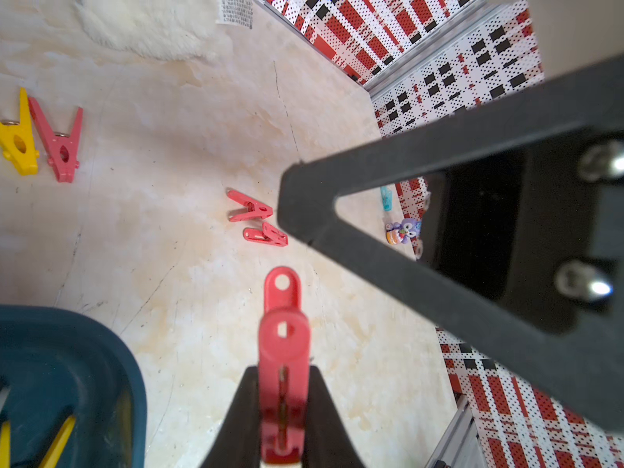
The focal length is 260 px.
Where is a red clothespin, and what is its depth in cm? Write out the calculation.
Location: (288, 384)
Edge pixels: (258, 365), (309, 365)
Size in the image = 309 - 258 = 51 px
Physical size ≈ 1.4 cm
Distance = focal length × physical size / size in the image = 260 × 1.4 / 51 = 7.1 cm
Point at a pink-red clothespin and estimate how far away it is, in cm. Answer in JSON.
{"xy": [270, 234], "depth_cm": 27.1}
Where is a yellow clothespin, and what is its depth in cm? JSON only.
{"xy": [12, 133], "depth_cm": 15.9}
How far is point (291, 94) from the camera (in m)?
0.42
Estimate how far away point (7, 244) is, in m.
0.15
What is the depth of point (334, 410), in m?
0.07
